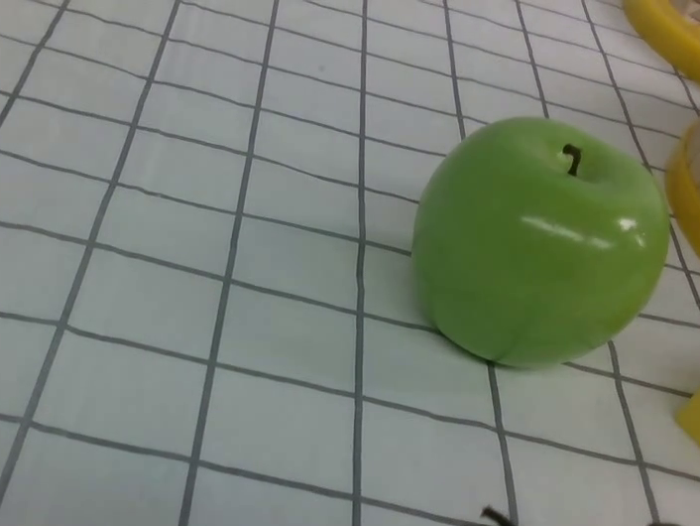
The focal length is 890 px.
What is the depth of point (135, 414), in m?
0.263
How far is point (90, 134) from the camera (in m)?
0.356
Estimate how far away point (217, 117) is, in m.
0.389
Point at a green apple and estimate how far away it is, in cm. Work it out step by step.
Location: (542, 211)
Edge pixels: (424, 190), (646, 301)
Apparent size = √((646 - 424)² + (301 - 190)²) = 248 px
Physical size ≈ 7.9 cm
Distance = focal length × physical size / apparent size = 890 × 7.9 / 248 = 28.4 cm
